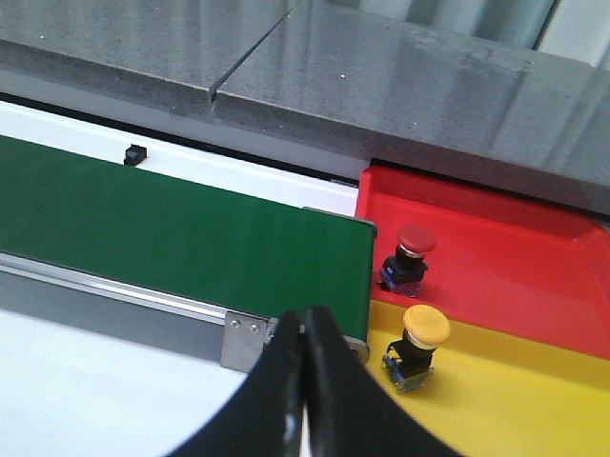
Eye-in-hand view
What is the depth value of the spot at pixel (394, 32)? Use centimeters. Return JSON.

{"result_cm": 96.0}

Would the spot at pixel (448, 168) be farther from the viewpoint than the spot at pixel (467, 387)? Return JSON.

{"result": true}

The spot at pixel (18, 359) or the spot at pixel (165, 20), which one's closer? Return JSON.

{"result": "spot at pixel (18, 359)"}

Is it more than 72cm from the camera to the spot at pixel (212, 391)? Return JSON.

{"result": false}

What depth would a depth sensor at the camera report for the spot at pixel (415, 297)? Use centimeters. Return JSON.

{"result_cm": 50.1}

